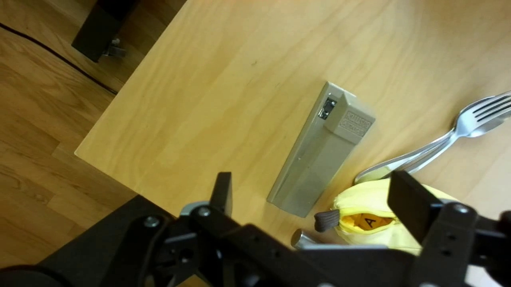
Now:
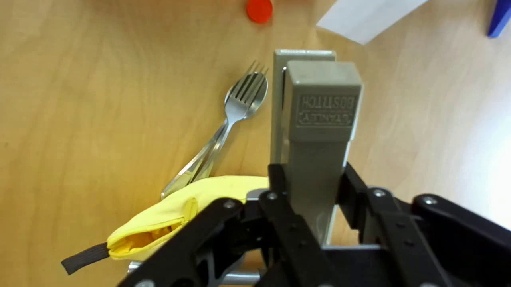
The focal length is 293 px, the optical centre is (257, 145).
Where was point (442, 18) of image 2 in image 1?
out of view
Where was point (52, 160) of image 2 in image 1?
[283, 97]
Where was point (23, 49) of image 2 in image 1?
out of view
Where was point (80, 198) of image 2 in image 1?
[286, 147]
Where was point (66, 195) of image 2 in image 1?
[276, 138]
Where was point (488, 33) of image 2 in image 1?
out of view
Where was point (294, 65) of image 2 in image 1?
out of view
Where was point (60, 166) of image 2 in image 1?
[286, 107]
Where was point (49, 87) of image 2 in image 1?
[322, 22]
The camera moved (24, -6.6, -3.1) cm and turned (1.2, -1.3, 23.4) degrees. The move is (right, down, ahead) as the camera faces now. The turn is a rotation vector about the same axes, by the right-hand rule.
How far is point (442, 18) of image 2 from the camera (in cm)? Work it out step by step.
Same point in image 1: out of view, so can't triangulate
Estimated depth ≈ 41.6 cm
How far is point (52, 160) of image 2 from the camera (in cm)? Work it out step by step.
Same point in image 1: (283, 97)
Lens distortion: small
Corrected for the turn = (283, 97) rotated by (-1.2, 1.3, -23.4) degrees = (269, 95)
Shift in x = 269 − 52 = 217 px
Pixels from centre = 269 − 257 = 12 px
Depth = (focal length × move right − pixels from centre × move ahead) ÷ shift = (293 × 24 − 12 × (-3.1)) ÷ 217 = (7032 − (-37.2)) ÷ 217 = 7069.2 ÷ 217 = 32.6 cm
